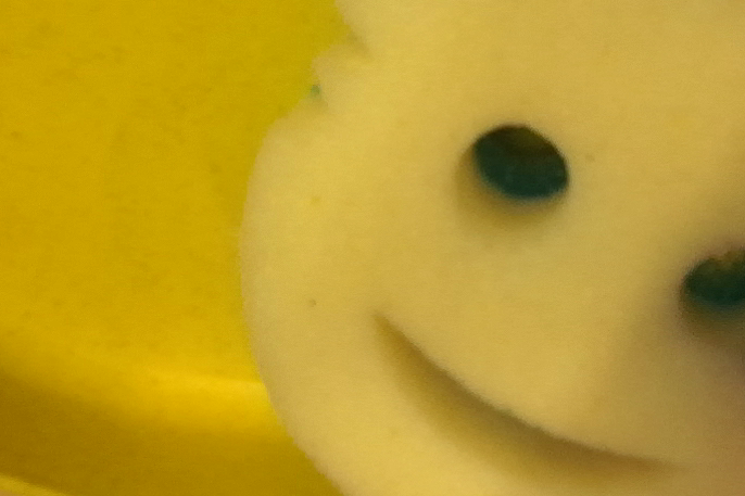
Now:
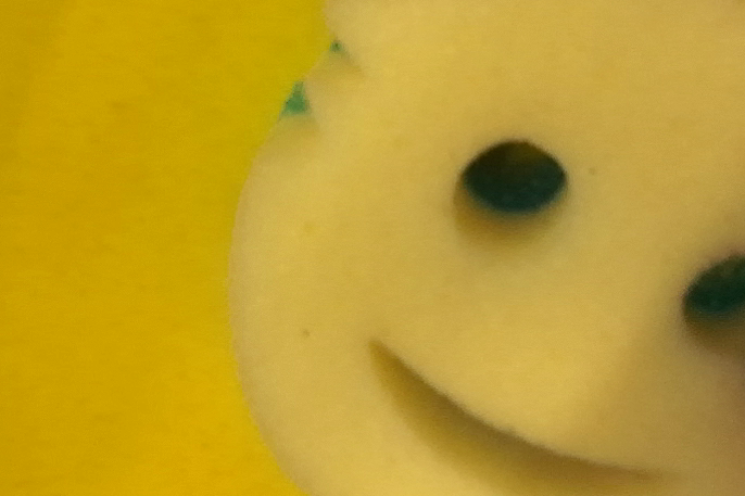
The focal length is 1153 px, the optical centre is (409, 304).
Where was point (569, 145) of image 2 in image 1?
moved
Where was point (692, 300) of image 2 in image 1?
moved
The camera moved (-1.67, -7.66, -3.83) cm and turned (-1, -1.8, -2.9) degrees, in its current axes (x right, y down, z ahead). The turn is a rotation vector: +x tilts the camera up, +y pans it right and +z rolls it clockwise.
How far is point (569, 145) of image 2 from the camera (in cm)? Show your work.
Match in image 1: it moved, so can't triangulate
Estimated depth ≈ 14.8 cm
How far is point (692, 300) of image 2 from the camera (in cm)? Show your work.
Match in image 1: it moved, so can't triangulate
Estimated depth ≈ 16.2 cm
